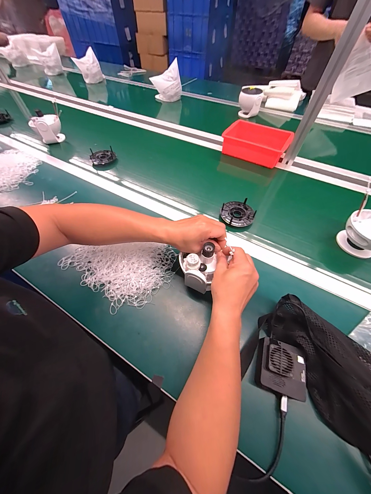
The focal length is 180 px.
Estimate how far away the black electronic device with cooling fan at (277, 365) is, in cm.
30.9
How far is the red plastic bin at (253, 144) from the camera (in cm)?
72.5
